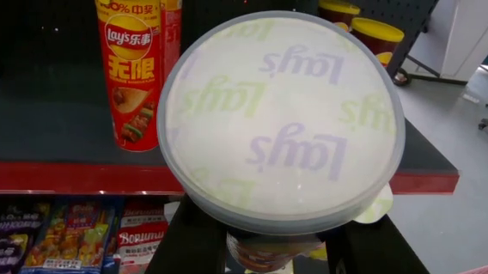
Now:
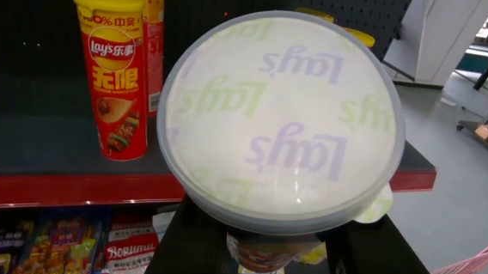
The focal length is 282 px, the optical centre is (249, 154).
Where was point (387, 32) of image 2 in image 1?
[414, 24]
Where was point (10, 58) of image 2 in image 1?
[29, 43]
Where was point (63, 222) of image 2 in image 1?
[77, 205]
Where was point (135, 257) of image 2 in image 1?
[146, 244]
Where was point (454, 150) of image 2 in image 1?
[474, 149]
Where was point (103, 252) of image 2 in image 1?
[115, 238]
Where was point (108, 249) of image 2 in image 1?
[120, 235]
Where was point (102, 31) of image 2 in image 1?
[119, 19]
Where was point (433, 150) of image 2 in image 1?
[451, 149]
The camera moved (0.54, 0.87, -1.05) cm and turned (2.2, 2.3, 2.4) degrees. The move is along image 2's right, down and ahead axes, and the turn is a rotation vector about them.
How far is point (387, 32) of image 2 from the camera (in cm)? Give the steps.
Same point in image 1: (414, 24)
Lens distortion: small
Without the rotation = (414, 24) rotated by (-2.2, -2.3, -2.4) degrees = (391, 33)
Shift in x = 391 - 387 = 4 px, too small to triangulate
Depth by eye ≈ 69.9 cm
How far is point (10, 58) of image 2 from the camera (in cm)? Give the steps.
Same point in image 1: (29, 43)
Lens distortion: small
Without the rotation = (29, 43) rotated by (-2.2, -2.3, -2.4) degrees = (9, 62)
Shift in y = 62 - 58 = 4 px, too small to triangulate
Depth by eye ≈ 53.7 cm
